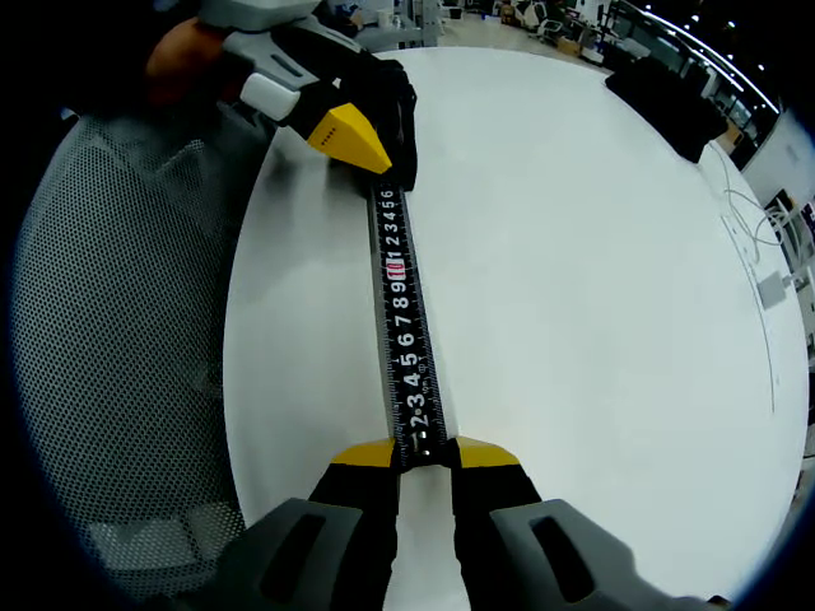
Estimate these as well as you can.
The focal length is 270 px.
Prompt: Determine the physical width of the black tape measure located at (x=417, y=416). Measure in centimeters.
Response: 2.2

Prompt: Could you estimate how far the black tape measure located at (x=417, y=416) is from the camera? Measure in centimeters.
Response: 11.6

